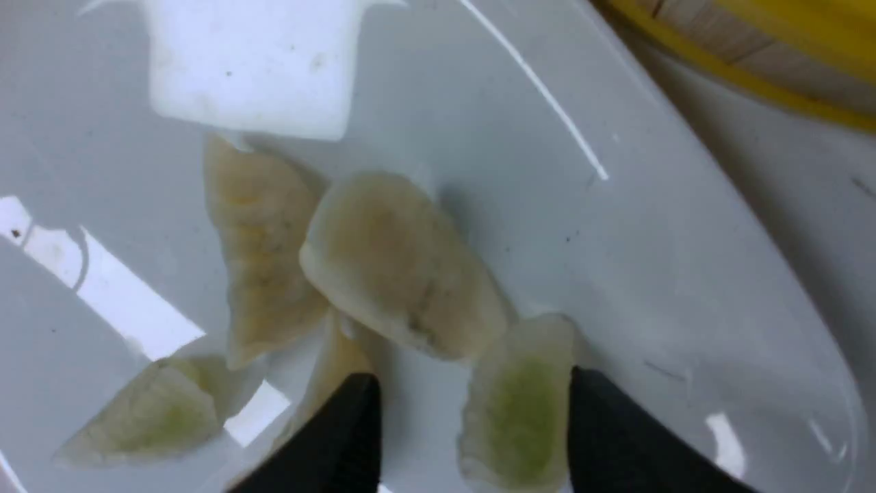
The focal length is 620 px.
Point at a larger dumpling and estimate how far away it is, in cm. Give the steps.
Location: (391, 264)
Endpoints: (326, 196), (481, 351)
Size in the image = √((481 − 326)² + (351 − 196)²) = 219 px
True size ≈ 5.3 cm
Distance = focal length × true size / size in the image = 620 × 5.3 / 219 = 15.0 cm
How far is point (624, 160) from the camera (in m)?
0.139
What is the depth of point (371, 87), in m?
0.144
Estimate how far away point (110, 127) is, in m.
0.161
